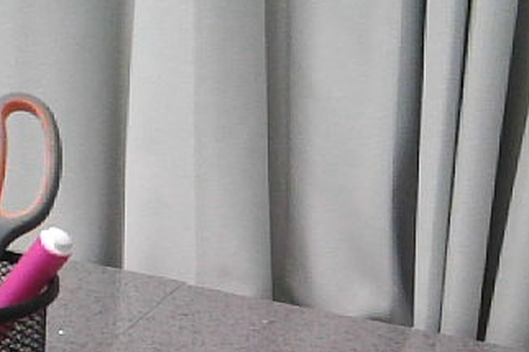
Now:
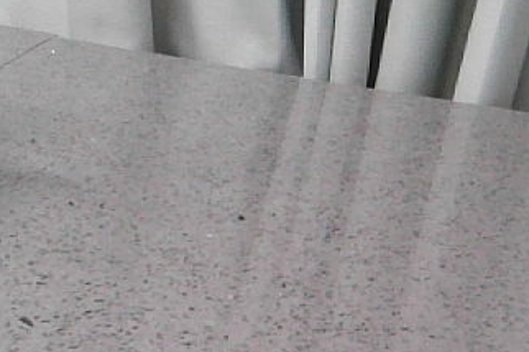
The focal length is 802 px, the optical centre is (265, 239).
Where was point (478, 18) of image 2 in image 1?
out of view
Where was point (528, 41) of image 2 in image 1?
out of view
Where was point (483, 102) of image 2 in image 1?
out of view
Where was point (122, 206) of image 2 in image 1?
out of view
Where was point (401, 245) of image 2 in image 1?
out of view
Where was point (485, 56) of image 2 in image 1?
out of view
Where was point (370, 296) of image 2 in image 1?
out of view
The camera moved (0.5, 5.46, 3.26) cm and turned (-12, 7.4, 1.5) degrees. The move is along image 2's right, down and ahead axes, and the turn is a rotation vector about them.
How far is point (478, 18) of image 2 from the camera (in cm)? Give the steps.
Match in image 1: out of view, so can't triangulate
Estimated depth ≈ 58.4 cm
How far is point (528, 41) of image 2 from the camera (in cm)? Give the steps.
Match in image 1: out of view, so can't triangulate
Estimated depth ≈ 59.2 cm
